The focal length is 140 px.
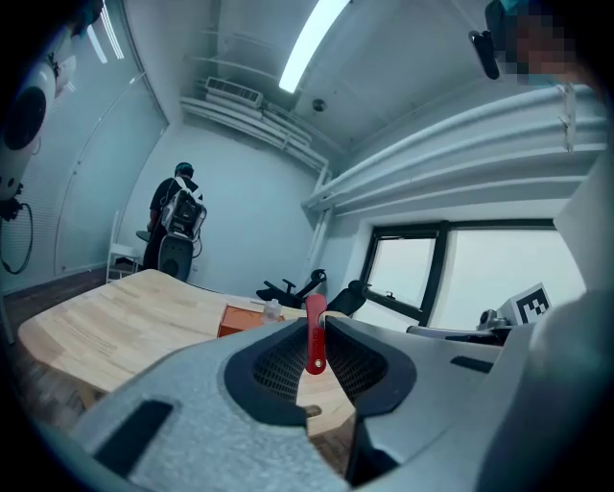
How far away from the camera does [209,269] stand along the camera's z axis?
1923 mm

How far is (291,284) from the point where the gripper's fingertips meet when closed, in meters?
2.108

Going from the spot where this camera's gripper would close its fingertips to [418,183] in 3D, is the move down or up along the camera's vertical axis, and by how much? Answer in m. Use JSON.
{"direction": "up", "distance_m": 0.635}

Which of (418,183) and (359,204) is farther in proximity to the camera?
(359,204)

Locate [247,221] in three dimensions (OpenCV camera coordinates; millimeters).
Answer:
(-966, -390, 2134)

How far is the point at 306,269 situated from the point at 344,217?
0.968 m

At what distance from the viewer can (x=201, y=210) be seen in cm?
109.9

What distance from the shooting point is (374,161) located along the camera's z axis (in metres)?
1.035

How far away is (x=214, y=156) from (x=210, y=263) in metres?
1.689

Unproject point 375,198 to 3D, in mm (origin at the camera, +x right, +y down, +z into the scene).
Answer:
(780, -577, 1609)

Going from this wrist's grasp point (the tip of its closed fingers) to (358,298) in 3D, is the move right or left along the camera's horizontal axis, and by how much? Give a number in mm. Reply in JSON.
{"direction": "right", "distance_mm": 450}

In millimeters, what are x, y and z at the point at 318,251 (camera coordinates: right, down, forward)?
(115, 71, 2167)

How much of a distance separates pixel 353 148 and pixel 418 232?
179.6 cm

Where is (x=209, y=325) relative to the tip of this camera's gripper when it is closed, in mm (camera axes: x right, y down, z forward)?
(-364, 225, 308)

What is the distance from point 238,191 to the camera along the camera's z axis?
6.703ft

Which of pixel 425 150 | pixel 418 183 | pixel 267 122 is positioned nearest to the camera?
pixel 425 150

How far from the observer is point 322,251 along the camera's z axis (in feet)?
7.679

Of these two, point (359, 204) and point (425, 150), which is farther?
point (359, 204)

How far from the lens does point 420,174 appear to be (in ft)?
3.055

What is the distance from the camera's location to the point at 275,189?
2.296 meters

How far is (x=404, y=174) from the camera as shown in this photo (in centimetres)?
102.9

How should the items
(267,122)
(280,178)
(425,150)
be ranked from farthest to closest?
(280,178) → (267,122) → (425,150)

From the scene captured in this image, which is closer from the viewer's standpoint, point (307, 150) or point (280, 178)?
point (307, 150)

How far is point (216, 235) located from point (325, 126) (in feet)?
8.040

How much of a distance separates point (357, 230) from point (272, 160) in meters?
1.826

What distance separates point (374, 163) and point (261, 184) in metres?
1.777

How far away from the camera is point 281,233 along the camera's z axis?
2.367 m
